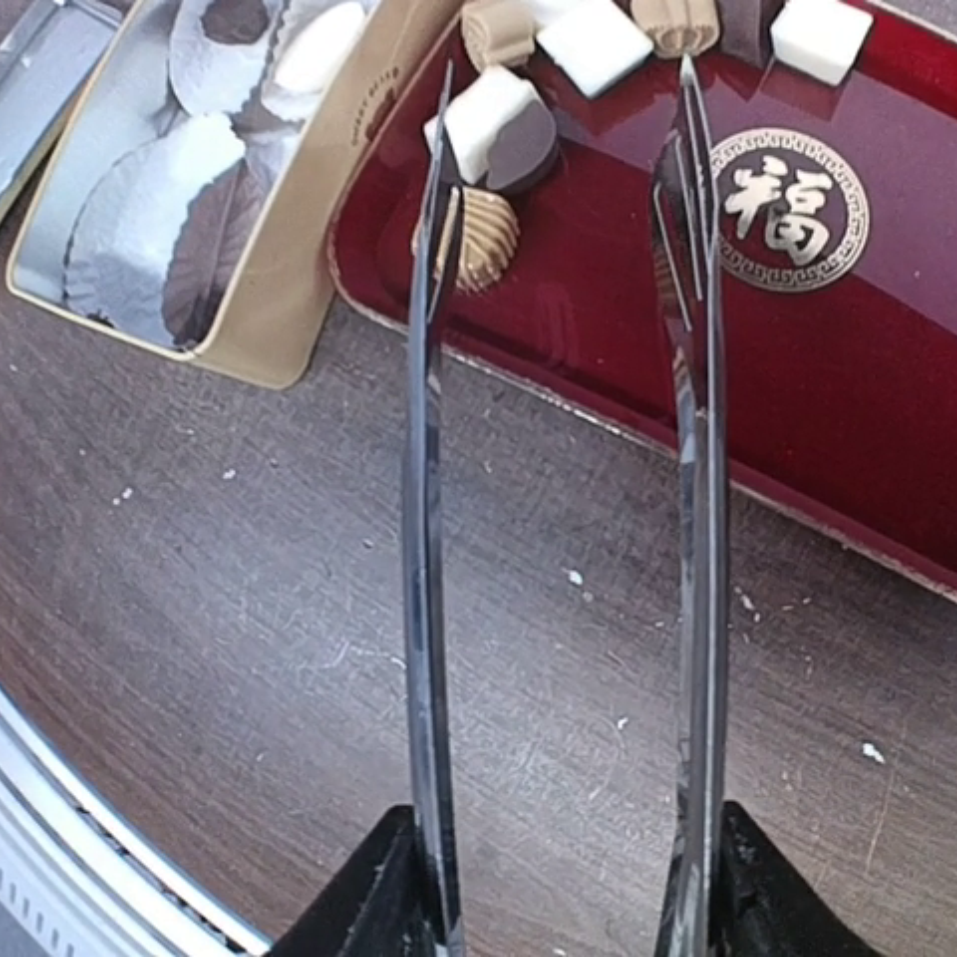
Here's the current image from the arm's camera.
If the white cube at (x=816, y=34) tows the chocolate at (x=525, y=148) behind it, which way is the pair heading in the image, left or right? right
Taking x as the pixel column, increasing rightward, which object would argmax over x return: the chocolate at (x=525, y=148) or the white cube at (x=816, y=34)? the white cube
